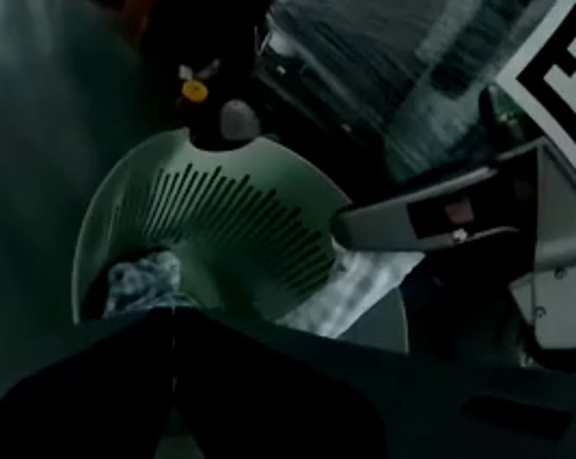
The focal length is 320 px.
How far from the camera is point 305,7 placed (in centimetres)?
51.1

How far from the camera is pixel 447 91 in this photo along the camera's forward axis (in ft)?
1.58

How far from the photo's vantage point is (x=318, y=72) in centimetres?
56.4

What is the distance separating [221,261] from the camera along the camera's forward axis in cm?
56.6

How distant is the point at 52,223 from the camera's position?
0.45 m

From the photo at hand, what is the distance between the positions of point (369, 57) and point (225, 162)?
312mm

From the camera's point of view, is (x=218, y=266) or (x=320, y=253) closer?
(x=320, y=253)

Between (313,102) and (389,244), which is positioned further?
(313,102)

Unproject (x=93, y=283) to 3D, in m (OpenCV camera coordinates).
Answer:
(-0.276, 0.092, 0.430)

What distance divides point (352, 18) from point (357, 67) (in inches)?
3.24

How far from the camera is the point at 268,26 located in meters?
0.57

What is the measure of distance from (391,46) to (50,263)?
643 mm

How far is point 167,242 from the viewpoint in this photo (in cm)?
51.8

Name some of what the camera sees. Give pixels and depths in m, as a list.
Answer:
- basket [259, 220]: 0.477 m

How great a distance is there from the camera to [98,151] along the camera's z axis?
1.852ft

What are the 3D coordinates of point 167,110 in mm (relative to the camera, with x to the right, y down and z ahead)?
(-286, -290, 726)

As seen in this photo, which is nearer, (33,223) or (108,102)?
(33,223)

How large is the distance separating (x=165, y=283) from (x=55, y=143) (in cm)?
36.1
